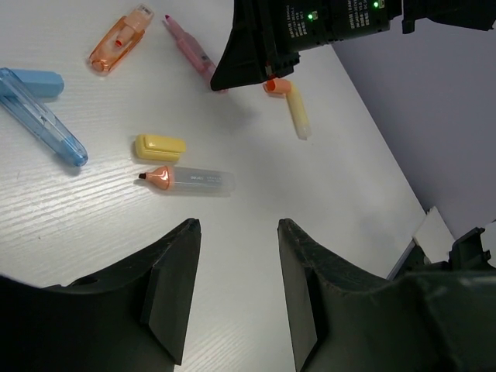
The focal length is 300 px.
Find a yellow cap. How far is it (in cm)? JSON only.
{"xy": [152, 147], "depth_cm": 27.6}
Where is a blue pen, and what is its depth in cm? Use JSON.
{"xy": [19, 102], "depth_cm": 22.0}
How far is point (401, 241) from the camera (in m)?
0.548
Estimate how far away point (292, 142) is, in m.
0.447
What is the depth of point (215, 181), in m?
0.314
